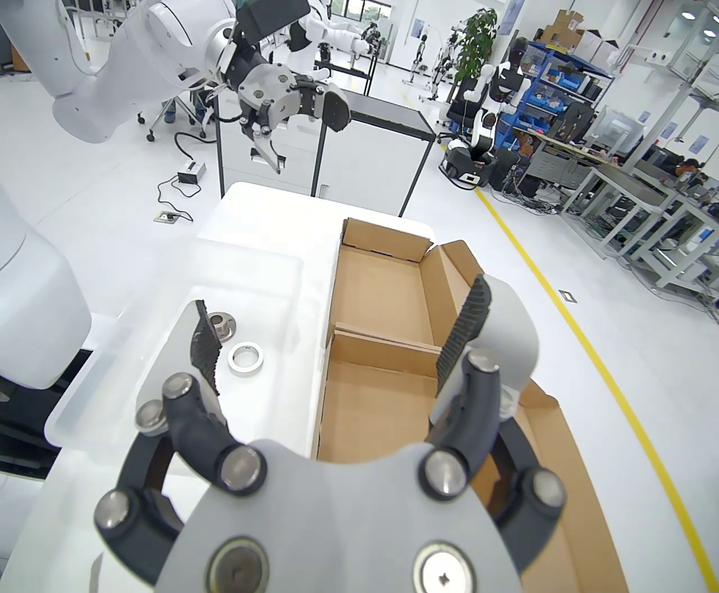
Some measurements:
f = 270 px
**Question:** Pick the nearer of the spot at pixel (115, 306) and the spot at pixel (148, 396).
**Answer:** That's the spot at pixel (148, 396).

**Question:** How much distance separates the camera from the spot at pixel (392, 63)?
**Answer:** I'd estimate 218.1 inches.

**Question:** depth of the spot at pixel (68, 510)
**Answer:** About 9.4 inches from the camera.

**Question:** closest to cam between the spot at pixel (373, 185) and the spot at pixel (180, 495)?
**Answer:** Pretty sure it's the spot at pixel (180, 495).

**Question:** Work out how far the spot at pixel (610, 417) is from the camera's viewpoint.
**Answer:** The camera is 54.6 inches from the spot at pixel (610, 417).

